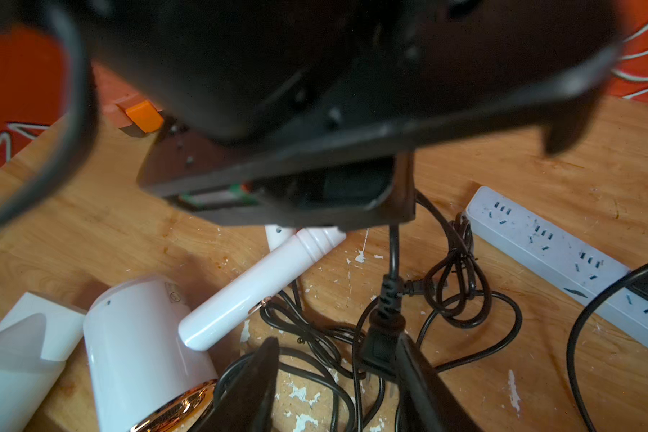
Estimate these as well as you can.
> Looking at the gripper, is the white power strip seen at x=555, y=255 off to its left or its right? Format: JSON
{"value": "right"}
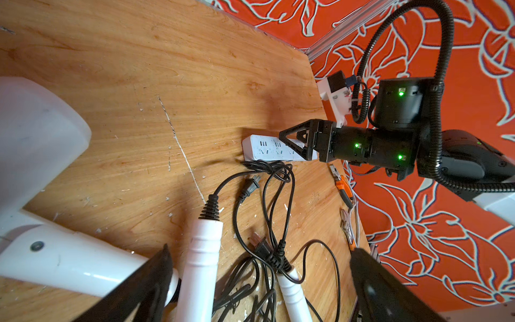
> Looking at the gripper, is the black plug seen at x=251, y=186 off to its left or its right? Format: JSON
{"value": "left"}
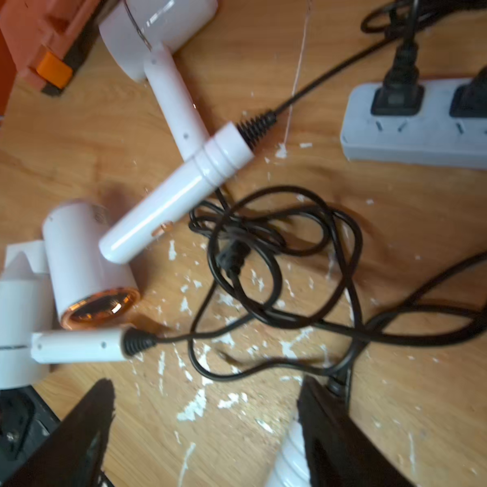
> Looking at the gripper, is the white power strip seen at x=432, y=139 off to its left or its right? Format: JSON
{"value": "right"}
